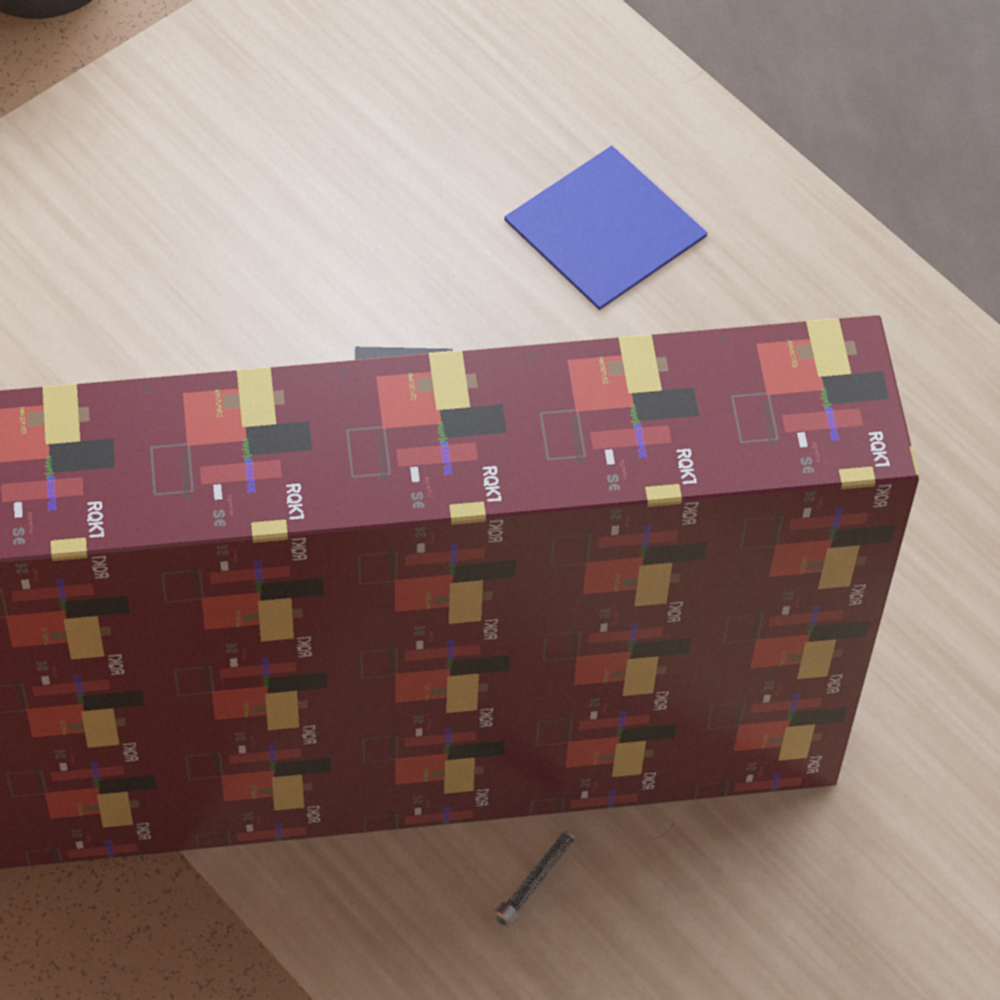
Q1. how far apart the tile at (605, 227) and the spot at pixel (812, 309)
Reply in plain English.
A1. Best guess: 82 mm.

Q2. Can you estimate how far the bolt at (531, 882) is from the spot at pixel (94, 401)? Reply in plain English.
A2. I'd say 230 mm.

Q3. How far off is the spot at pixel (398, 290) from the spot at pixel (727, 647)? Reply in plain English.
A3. My estimate is 249 mm.

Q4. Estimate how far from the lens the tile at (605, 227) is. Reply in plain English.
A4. 1097 mm from the camera.

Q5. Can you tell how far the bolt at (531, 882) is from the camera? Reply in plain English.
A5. 953 mm from the camera.

